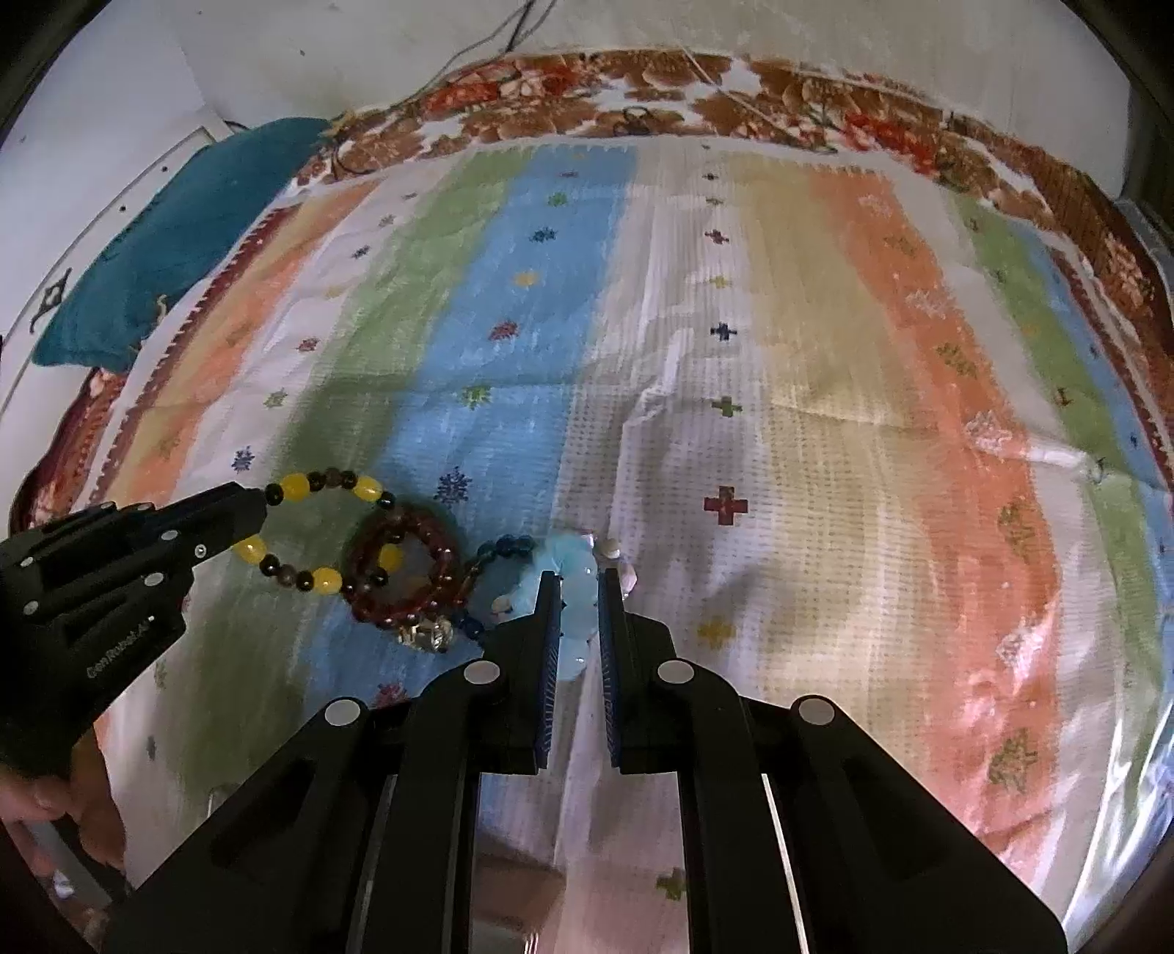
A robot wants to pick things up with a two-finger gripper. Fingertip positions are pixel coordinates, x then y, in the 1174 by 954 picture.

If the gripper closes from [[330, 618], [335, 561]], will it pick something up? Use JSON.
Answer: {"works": true}

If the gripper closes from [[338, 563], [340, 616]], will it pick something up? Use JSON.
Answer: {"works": true}

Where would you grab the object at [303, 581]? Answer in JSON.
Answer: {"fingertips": [[335, 561], [335, 619]]}

